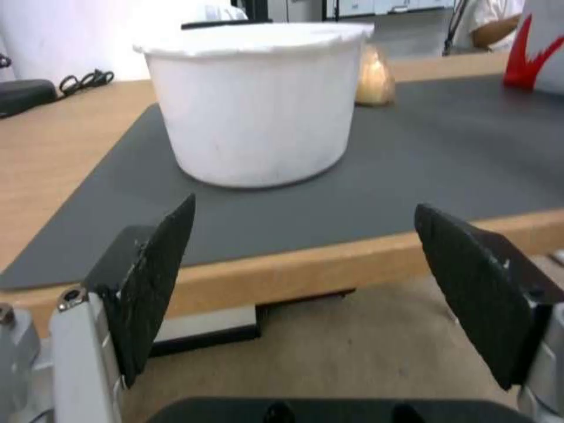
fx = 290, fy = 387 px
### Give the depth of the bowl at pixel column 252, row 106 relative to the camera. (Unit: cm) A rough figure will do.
21 cm.

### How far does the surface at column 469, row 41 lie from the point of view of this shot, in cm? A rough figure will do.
193 cm.

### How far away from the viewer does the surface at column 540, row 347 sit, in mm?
72 mm.

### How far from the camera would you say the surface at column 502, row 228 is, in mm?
205 mm.

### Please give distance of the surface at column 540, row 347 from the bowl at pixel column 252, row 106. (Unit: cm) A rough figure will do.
18 cm.

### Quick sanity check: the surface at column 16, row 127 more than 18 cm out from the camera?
Yep.

